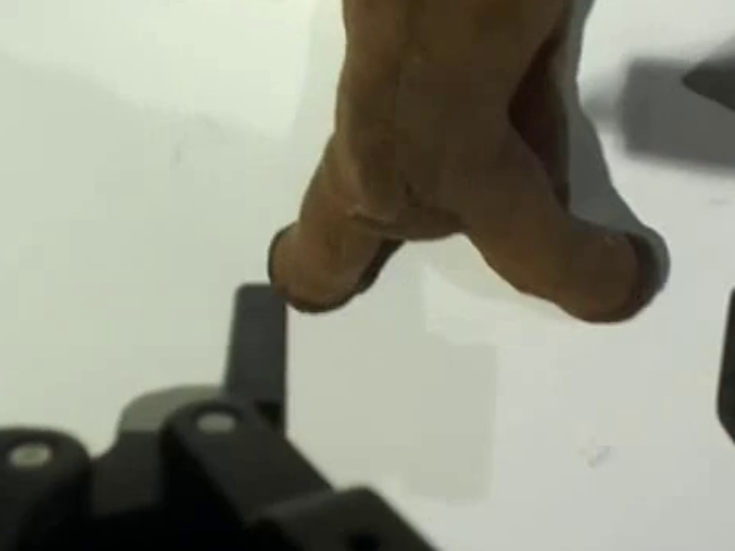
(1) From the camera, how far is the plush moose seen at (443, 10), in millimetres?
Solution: 277 millimetres
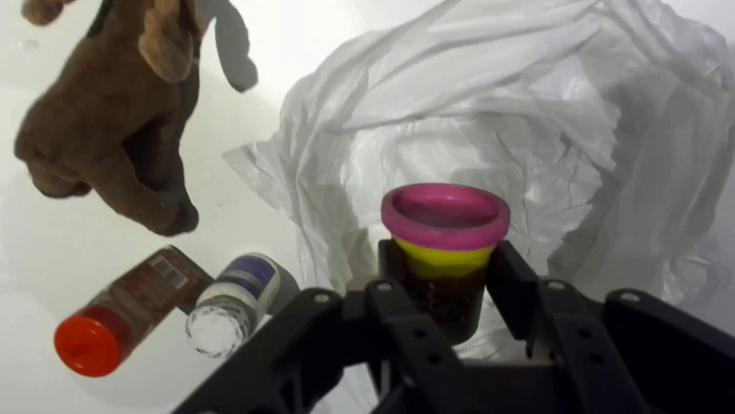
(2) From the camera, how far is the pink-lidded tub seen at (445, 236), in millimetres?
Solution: 143 millimetres
